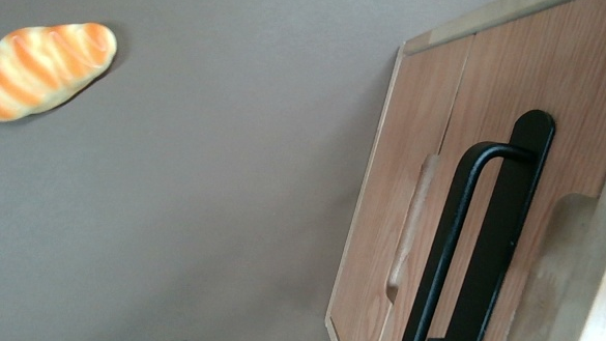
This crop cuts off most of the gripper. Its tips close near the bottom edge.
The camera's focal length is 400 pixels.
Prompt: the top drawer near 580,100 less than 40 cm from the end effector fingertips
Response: Yes

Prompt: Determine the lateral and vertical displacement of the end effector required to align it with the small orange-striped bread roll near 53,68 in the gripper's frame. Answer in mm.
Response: 232 mm to the left; 133 mm up

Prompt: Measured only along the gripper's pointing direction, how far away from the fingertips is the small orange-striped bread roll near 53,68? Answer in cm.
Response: 21.1 cm

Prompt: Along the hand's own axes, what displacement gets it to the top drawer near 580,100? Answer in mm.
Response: 123 mm to the right; 93 mm up; 32 mm forward

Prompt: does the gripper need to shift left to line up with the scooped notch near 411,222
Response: No

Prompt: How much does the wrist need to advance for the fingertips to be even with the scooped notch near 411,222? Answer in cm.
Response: 15.5 cm

